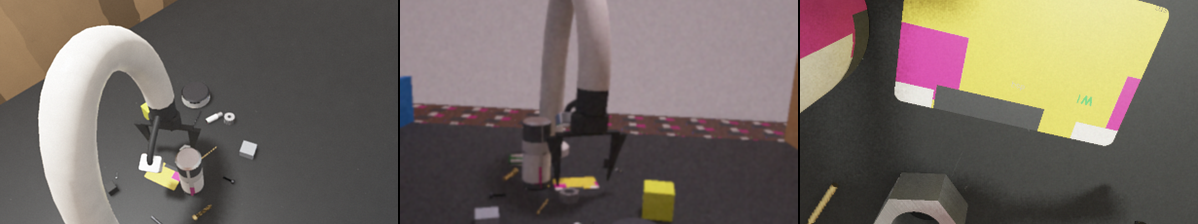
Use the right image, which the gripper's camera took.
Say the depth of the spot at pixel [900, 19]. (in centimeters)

11.0 centimeters

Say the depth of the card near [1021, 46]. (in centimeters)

11.2 centimeters

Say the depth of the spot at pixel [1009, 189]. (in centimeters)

14.0 centimeters

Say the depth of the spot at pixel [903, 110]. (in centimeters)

12.5 centimeters

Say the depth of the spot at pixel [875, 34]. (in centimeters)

11.3 centimeters

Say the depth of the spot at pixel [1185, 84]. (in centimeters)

11.8 centimeters

